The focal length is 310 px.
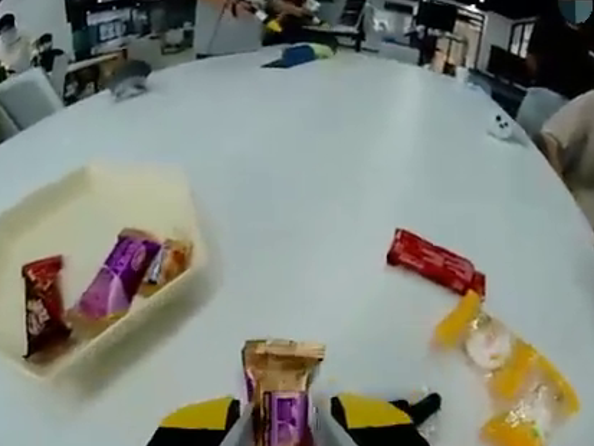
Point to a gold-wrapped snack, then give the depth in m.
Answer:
(282, 419), 0.099 m

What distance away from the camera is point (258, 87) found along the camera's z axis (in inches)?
24.73

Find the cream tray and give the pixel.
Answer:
[26,239]

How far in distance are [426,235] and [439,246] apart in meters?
0.03

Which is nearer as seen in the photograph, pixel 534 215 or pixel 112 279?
pixel 112 279

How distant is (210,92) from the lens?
1.930 ft

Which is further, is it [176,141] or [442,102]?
[442,102]

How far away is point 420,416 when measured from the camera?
0.12 metres

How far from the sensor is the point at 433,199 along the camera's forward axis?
302 mm

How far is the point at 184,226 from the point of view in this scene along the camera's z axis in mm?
209

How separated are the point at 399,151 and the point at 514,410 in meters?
0.34

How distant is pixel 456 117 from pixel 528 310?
562 millimetres

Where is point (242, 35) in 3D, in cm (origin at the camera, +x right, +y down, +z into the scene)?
(-22.3, -83.3, 114.4)

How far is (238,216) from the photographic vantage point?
0.25 metres

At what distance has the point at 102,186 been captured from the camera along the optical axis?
0.803 ft

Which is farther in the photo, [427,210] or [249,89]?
[249,89]

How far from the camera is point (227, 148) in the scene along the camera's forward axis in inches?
14.04

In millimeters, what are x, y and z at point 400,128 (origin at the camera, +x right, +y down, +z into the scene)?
(172, -159, 472)

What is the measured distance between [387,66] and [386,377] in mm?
1336
